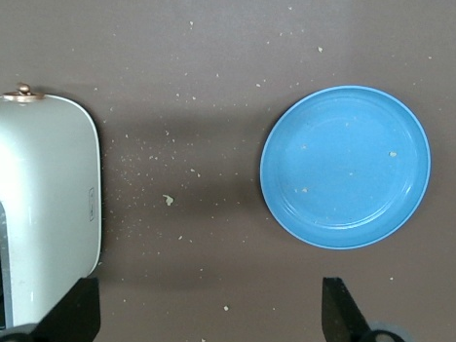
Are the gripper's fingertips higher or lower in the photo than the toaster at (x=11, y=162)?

The gripper's fingertips are lower in the photo.

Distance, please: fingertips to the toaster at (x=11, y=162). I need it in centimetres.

I estimate 21.2 cm.

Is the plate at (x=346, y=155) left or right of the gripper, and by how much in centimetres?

Best guess: 14.2 cm to the right.

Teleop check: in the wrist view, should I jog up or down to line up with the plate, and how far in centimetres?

Moving 2.1 cm up aligns it.

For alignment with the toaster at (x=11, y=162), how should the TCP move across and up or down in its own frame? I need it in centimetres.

It's 16.4 cm to the left and 3.6 cm up in the gripper's frame.

